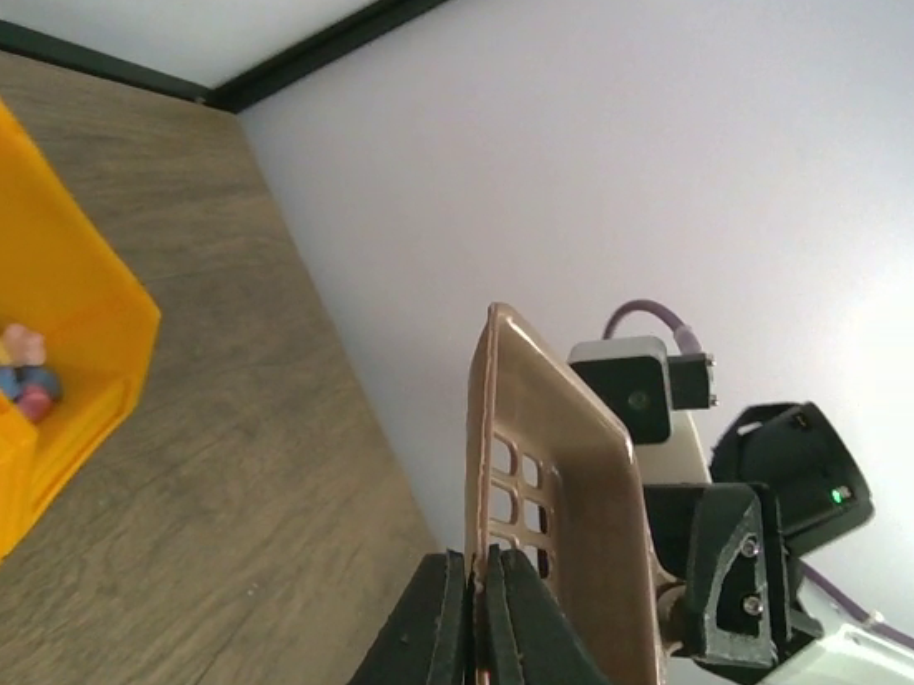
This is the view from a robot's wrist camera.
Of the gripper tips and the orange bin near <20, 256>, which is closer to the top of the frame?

The orange bin near <20, 256>

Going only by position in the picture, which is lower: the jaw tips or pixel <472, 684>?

Pixel <472, 684>

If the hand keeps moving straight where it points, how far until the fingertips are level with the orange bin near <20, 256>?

0.238 metres

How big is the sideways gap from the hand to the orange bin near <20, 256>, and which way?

Left by 0.224 metres

